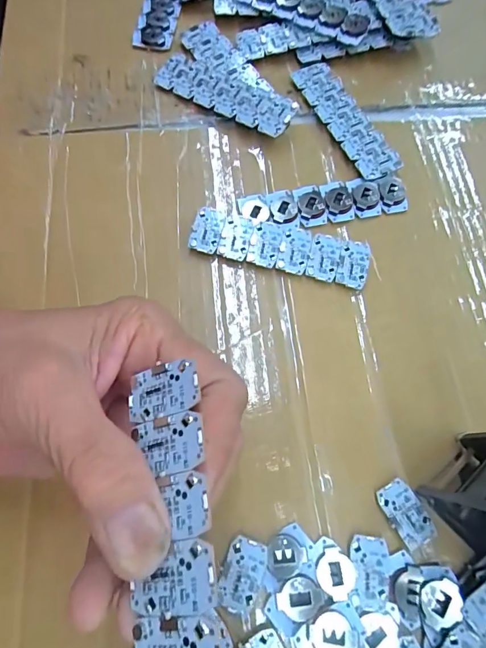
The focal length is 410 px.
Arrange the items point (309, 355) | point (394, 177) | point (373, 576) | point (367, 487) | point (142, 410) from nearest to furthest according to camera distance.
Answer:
point (142, 410) → point (373, 576) → point (367, 487) → point (309, 355) → point (394, 177)

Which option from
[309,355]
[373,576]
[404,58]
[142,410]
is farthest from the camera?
[404,58]

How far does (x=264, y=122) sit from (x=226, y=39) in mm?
91

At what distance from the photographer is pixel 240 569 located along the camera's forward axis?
189 mm

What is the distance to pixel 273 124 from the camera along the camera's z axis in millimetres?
275

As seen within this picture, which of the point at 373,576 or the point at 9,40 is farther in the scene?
the point at 9,40

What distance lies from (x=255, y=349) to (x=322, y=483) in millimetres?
78

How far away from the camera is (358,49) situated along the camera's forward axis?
0.305 meters

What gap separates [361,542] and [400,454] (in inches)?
1.99

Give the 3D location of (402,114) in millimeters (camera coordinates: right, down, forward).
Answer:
(115, -151, 298)

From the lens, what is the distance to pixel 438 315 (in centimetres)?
24.5

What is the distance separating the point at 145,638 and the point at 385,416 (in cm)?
15.8

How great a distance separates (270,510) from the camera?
203 mm

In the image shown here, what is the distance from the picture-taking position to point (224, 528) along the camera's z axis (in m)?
0.198

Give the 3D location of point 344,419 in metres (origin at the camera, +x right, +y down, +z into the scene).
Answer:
(0.055, 0.052, 0.225)

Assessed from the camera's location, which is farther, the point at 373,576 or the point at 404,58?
the point at 404,58

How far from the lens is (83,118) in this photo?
0.958ft

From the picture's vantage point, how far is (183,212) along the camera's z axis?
263 millimetres

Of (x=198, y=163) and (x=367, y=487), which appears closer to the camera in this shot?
(x=367, y=487)

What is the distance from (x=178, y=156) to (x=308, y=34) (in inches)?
5.50

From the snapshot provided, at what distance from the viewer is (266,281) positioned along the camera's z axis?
24.5cm

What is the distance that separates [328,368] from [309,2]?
277 millimetres

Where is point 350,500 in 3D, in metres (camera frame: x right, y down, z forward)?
(0.054, 0.089, 0.208)
